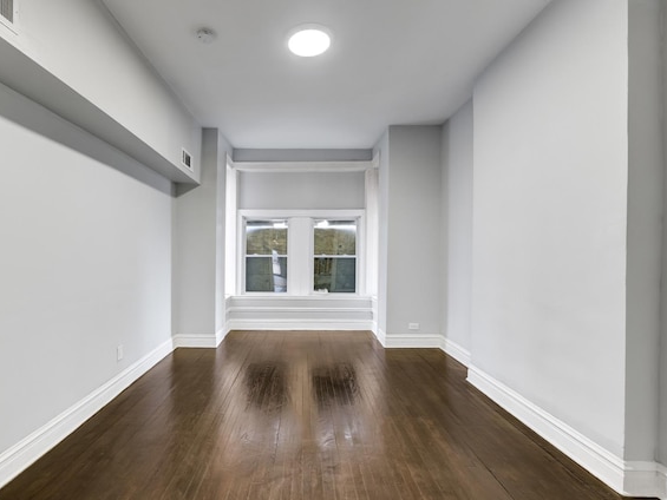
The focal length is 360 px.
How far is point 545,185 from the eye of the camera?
2.33 meters

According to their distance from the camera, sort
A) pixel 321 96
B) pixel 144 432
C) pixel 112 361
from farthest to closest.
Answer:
pixel 321 96, pixel 112 361, pixel 144 432

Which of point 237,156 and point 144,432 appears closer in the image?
point 144,432

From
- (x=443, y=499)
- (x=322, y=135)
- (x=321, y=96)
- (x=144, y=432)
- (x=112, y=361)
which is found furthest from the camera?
(x=322, y=135)

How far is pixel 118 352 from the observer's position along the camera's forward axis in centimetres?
301

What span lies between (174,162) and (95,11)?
58.1 inches

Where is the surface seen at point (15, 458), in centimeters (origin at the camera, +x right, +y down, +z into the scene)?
(-170, 111, 188)

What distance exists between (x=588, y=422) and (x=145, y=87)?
12.3 ft

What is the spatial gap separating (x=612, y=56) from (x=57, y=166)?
3246 millimetres

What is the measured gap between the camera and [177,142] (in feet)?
11.6

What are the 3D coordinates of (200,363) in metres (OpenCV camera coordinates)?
(-1.42, 1.21, 3.78)

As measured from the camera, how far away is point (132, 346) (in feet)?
10.8

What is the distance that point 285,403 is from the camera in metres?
2.79

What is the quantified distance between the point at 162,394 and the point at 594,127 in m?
3.54

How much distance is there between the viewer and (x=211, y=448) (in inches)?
84.1

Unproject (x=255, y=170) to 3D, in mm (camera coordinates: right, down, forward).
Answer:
(-1182, -1207, 5397)

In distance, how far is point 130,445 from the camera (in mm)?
2176

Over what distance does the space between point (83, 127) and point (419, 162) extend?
11.4ft

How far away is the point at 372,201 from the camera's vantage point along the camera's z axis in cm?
546

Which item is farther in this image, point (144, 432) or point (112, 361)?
point (112, 361)

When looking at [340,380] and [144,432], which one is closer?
[144,432]

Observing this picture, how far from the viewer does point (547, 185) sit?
232 cm

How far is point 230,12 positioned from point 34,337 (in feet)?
7.63
